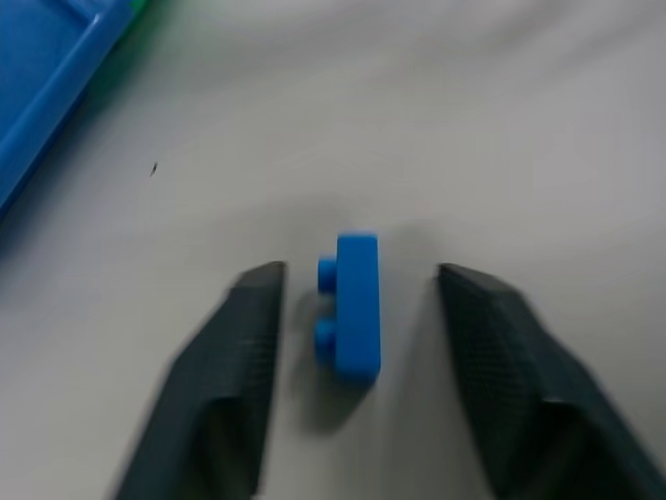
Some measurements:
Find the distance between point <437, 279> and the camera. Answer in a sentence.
Point <437, 279> appears at a camera distance of 10.2 cm.
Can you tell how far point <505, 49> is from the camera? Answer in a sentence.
Point <505, 49> appears at a camera distance of 13.9 cm.
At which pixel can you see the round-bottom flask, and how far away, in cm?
I can't see the round-bottom flask here.
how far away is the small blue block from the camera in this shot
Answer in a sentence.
In this image, the depth of the small blue block is roughly 9.4 cm.
